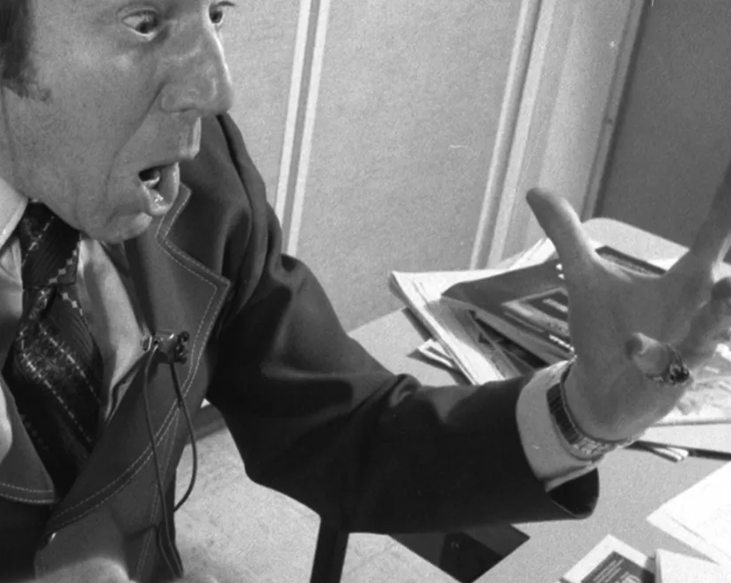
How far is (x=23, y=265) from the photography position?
2.99 feet

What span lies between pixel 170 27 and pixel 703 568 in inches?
26.5

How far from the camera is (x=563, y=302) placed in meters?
1.42

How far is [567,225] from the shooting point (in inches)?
38.1

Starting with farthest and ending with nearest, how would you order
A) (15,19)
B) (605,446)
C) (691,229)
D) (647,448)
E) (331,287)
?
1. (691,229)
2. (331,287)
3. (647,448)
4. (605,446)
5. (15,19)

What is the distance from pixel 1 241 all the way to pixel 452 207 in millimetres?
2051

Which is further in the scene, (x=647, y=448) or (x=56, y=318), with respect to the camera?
(x=647, y=448)

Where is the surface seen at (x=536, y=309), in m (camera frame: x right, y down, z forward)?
(0.22, 0.02, 1.39)

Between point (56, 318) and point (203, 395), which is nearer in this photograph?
point (56, 318)

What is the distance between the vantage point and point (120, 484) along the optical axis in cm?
92

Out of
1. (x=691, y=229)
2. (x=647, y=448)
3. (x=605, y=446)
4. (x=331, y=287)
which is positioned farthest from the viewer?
(x=691, y=229)

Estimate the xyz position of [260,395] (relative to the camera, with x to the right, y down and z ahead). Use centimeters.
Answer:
(-11, 11, 112)

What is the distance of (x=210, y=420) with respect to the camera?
2.43 meters

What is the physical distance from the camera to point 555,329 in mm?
1355

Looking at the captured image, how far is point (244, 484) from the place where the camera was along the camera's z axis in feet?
7.54

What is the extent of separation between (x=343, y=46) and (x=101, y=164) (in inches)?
58.3

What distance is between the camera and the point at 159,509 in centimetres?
100

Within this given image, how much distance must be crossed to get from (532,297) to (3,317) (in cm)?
73

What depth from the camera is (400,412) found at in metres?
1.08

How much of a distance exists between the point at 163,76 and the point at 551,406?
1.47 feet

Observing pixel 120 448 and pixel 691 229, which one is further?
pixel 691 229

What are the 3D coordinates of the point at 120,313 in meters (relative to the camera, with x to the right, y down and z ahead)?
(-0.22, 0.02, 0.98)

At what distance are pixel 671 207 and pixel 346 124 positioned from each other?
1205 millimetres
